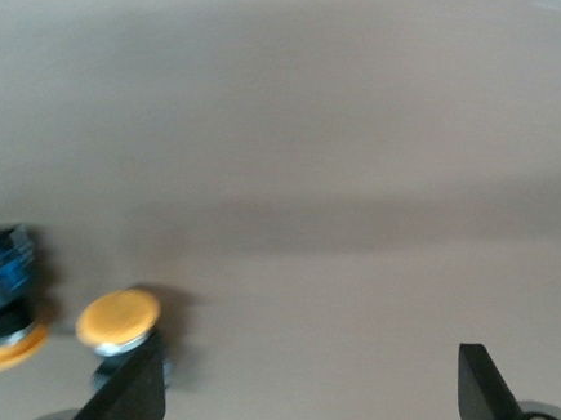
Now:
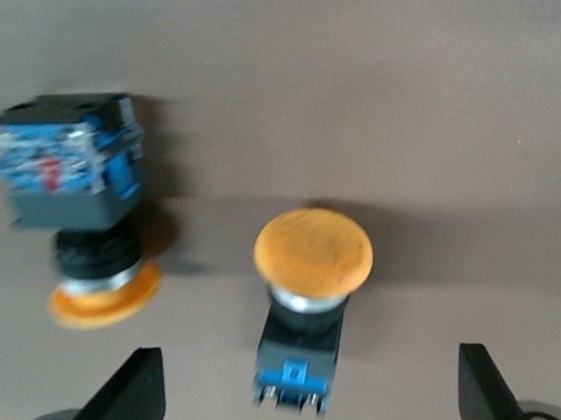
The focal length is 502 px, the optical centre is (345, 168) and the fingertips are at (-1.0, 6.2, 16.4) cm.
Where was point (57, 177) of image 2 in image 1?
out of view
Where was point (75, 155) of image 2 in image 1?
out of view
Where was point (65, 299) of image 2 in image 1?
out of view
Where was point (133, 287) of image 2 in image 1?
[24, 342]
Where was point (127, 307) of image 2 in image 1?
[18, 355]
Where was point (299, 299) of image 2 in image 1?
[110, 347]
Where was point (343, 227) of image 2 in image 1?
[139, 301]
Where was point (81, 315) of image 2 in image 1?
out of view
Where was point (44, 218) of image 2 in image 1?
out of view
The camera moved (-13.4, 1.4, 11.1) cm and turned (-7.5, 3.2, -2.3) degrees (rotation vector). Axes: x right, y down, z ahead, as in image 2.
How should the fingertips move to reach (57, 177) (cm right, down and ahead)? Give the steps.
In image 1: out of view, so can't triangulate
Depth ≈ 15.9 cm
Right of the camera = (x - centre x) * depth / focal length = (57 - 345) * 15.9 / 502 = -9.1 cm
Down from the camera = (y - centre y) * depth / focal length = (177 - 168) * 15.9 / 502 = 0.3 cm
Offset = (right, down, depth) - fingertips = (-9.1, 0.3, 15.9) - (-1.0, 6.2, 16.4) = (-8.1, -5.9, -0.5) cm
Between the fingers? no
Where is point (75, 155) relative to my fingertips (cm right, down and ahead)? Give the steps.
In image 1: out of view, so can't triangulate
Depth ≈ 15.5 cm
Right of the camera = (x - centre x) * depth / focal length = (75 - 345) * 15.5 / 502 = -8.3 cm
Down from the camera = (y - centre y) * depth / focal length = (155 - 168) * 15.5 / 502 = -0.4 cm
Offset = (right, down, depth) - fingertips = (-8.3, -0.4, 15.5) - (-1.0, 6.2, 16.4) = (-7.3, -6.6, -0.9) cm
Between the fingers? no
